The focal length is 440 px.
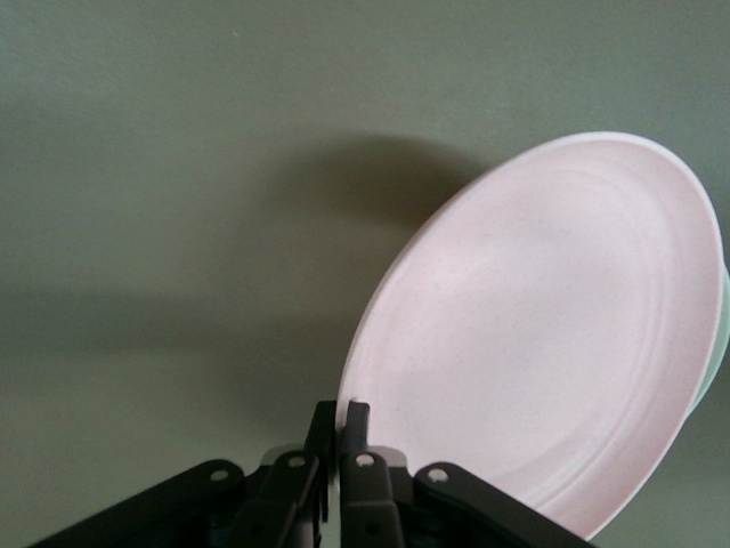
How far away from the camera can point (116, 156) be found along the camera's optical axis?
206 millimetres

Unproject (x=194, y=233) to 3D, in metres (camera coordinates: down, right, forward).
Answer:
(-0.023, -0.089, 0.225)

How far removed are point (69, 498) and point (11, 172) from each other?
0.186 metres

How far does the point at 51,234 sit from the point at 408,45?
196 millimetres

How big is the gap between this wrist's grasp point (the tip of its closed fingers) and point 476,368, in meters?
0.068

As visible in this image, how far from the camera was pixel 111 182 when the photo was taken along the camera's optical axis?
0.208 m

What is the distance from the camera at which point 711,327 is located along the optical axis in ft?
0.670

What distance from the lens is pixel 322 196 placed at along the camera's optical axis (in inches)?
9.15

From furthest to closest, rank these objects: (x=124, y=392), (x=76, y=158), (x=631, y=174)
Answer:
(x=124, y=392), (x=76, y=158), (x=631, y=174)

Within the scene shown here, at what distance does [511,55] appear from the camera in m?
0.230

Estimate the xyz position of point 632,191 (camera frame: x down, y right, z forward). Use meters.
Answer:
(-0.035, 0.105, 0.174)

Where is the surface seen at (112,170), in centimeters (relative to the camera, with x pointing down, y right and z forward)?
(-5.1, -12.1, 20.7)

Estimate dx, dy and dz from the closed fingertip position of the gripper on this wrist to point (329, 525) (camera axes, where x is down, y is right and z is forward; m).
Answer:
(0.070, -0.011, 0.071)

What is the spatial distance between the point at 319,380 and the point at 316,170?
124mm

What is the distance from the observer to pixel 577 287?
0.195 meters

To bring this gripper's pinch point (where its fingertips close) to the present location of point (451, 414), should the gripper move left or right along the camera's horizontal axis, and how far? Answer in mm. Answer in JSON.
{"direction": "right", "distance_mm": 47}

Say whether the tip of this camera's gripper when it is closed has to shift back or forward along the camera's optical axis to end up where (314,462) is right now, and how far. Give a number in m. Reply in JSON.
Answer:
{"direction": "back", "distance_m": 0.047}

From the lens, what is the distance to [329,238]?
9.47 inches

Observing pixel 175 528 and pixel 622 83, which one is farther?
pixel 622 83

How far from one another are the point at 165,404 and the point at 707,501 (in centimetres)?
43.5

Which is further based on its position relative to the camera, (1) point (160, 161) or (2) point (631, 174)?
(1) point (160, 161)

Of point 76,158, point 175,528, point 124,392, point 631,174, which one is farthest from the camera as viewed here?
point 124,392

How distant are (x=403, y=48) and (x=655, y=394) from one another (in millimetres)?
213

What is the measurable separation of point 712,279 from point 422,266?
0.137 meters

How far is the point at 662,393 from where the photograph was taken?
0.217 m

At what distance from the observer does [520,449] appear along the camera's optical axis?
8.43 inches

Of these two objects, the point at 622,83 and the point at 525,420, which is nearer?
the point at 525,420
